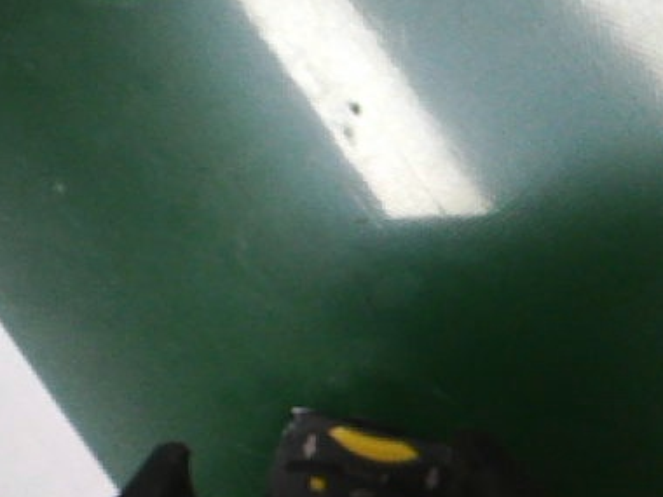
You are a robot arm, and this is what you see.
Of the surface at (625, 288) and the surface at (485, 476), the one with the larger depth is the surface at (625, 288).
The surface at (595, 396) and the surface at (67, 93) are 0.123 metres apart.
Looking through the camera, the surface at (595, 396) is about 0.165 metres away.
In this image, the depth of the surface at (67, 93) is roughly 0.181 metres.
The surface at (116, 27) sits 0.179 metres from the camera.
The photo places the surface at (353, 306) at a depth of 0.172 metres.
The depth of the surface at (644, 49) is 0.163 metres.
